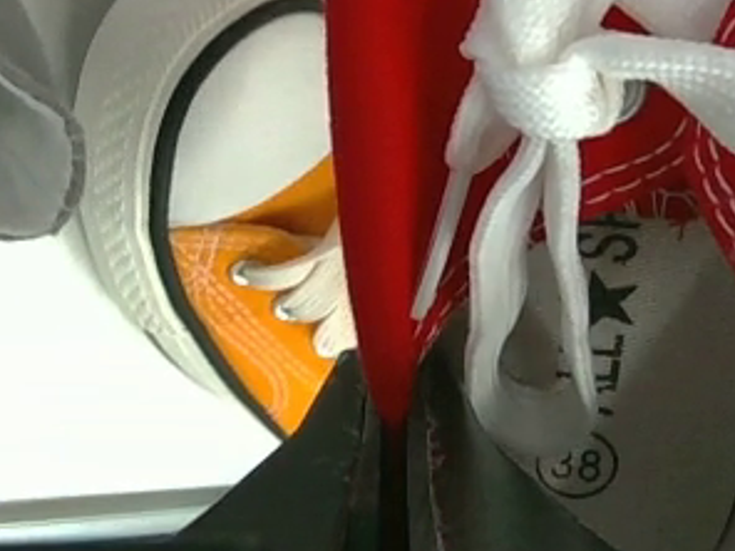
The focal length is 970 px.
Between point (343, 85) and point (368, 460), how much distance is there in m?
0.039

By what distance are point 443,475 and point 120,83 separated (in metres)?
0.134

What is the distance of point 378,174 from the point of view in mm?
106

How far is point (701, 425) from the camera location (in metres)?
0.126

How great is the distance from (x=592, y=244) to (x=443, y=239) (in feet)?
0.072

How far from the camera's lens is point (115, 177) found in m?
0.207

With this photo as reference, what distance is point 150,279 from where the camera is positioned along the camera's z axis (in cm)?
22.5

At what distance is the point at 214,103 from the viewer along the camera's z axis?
198 mm

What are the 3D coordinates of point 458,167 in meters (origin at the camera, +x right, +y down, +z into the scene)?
(0.010, -0.012, 0.110)

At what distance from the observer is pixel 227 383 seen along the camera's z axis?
257mm

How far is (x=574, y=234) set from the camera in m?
0.113

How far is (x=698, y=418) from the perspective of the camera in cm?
12.6

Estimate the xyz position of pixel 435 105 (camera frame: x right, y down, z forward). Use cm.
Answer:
(0.8, -1.9, 10.8)

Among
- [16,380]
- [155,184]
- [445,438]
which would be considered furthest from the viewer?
[16,380]

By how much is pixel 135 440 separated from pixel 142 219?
0.093 meters

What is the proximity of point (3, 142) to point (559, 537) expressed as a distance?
110mm

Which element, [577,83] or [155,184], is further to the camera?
[155,184]

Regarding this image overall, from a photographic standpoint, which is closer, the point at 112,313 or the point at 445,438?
the point at 445,438

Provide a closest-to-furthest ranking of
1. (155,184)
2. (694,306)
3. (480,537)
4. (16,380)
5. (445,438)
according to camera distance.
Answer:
1. (480,537)
2. (445,438)
3. (694,306)
4. (155,184)
5. (16,380)

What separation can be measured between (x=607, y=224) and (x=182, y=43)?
105mm

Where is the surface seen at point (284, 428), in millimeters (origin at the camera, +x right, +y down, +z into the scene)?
(-23, 42, 272)

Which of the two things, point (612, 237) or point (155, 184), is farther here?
point (155, 184)

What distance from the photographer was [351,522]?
8.2cm
